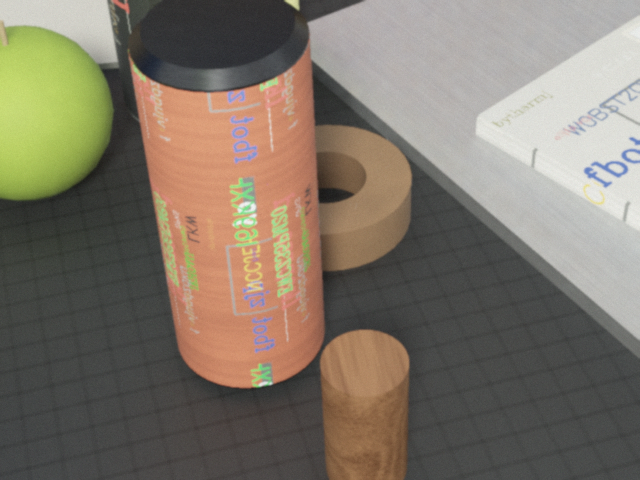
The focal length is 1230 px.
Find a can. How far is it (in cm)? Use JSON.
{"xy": [234, 183], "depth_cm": 36.0}
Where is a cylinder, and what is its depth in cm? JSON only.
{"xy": [365, 406], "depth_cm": 36.1}
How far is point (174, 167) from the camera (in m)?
0.361
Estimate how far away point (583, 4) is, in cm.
58.8
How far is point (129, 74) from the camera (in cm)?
52.3
